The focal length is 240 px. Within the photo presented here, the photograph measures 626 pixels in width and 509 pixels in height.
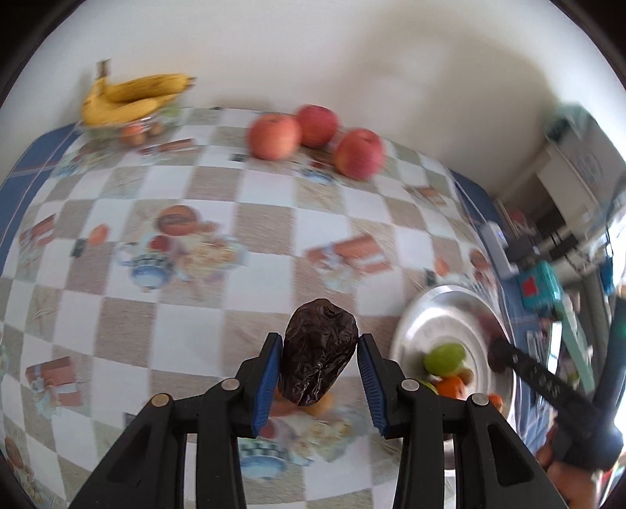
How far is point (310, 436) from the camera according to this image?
171 millimetres

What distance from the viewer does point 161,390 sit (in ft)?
0.491

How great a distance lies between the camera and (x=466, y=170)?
0.480m

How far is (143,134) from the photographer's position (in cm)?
23.5

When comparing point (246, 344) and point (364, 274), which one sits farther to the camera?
point (364, 274)

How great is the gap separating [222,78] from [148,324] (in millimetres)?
396

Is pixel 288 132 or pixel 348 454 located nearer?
pixel 348 454

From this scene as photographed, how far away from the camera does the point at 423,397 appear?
0.066 m

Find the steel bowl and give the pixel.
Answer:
[415, 325]

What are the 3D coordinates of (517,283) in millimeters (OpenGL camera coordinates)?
(418, -17, -373)

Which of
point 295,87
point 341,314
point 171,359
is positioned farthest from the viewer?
point 295,87

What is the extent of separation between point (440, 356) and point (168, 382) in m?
0.249

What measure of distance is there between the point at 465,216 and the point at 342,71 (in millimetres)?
350

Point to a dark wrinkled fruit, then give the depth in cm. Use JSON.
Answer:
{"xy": [319, 351], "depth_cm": 10.2}

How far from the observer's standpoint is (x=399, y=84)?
311 mm

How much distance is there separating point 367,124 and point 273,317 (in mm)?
402

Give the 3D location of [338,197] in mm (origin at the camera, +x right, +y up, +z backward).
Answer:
(27, 99, -292)

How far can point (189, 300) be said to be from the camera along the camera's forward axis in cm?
19.1

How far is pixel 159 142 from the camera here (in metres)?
0.260
